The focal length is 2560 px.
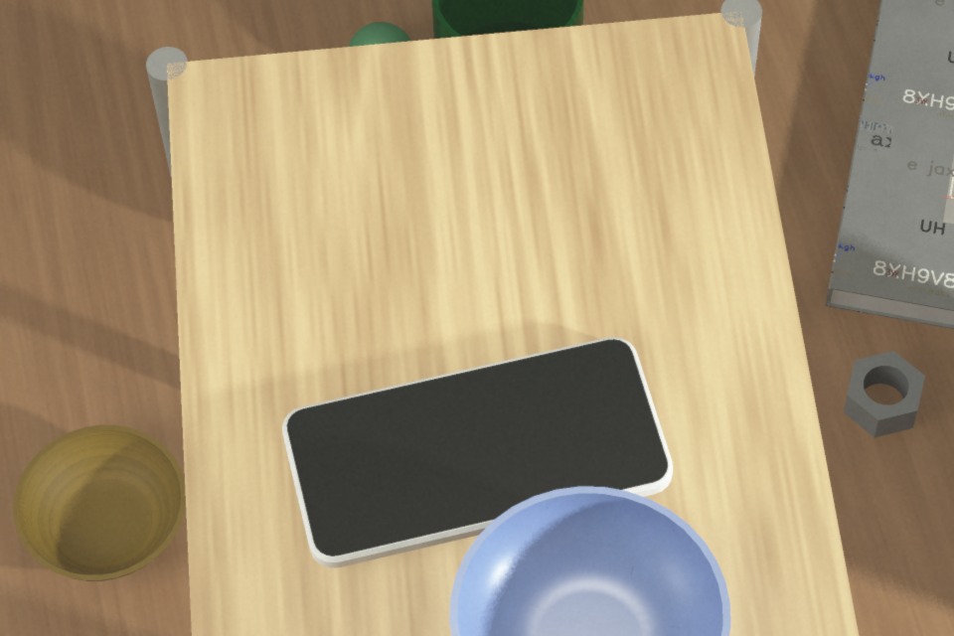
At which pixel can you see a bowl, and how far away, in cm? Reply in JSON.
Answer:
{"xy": [99, 503], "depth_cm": 137.3}

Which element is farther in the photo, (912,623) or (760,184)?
(912,623)

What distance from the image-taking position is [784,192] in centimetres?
147.0

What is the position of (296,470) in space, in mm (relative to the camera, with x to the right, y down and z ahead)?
(-73, 61, 1029)

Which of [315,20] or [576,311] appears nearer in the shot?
[576,311]

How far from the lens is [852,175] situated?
57.12 inches

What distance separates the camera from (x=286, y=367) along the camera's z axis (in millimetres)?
1062

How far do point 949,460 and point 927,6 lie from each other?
0.958 ft

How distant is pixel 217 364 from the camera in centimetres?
106.4

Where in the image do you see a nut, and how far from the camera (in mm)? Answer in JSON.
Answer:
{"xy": [893, 377], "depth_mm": 1394}

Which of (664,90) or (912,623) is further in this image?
(912,623)

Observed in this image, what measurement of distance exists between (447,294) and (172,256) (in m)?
0.412

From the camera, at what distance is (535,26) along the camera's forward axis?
1.529 meters

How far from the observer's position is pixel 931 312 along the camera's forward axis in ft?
4.643

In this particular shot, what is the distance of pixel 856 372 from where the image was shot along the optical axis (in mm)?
1385

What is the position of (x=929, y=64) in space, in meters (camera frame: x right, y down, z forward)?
(0.264, -0.148, 1.489)

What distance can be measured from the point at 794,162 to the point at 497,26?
7.78 inches

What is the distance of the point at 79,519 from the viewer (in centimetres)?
136.9

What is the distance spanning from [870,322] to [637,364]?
1.328ft
